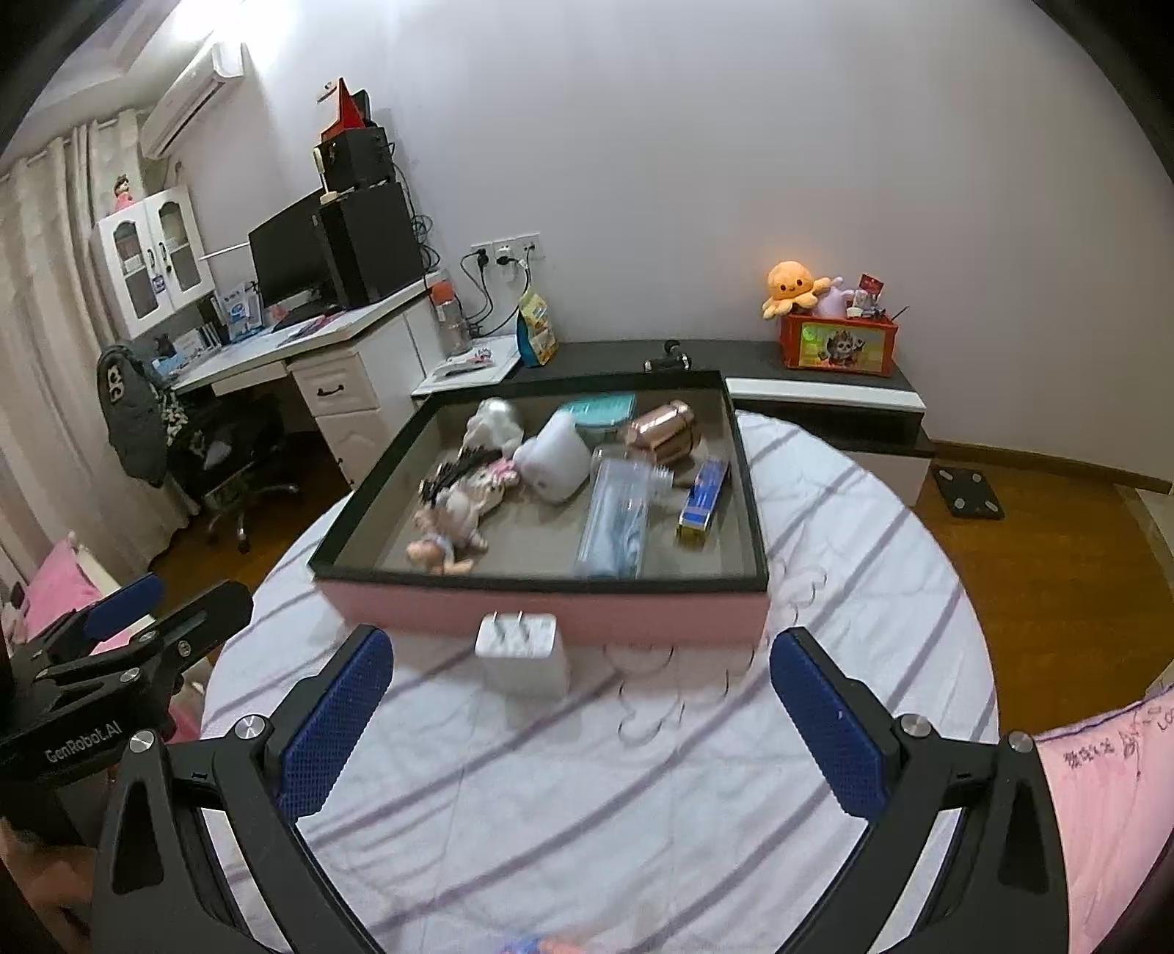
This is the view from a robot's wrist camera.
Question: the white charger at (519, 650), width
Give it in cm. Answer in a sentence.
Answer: A grasp on the white charger at (519, 650) requires a jaw opening of about 4.5 centimeters.

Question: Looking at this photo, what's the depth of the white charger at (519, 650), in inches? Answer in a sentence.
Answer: Measured from the camera, the white charger at (519, 650) is 8.2 inches away.

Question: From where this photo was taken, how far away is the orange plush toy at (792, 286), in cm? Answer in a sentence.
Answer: From where the picture was taken, the orange plush toy at (792, 286) is about 100.0 centimeters away.

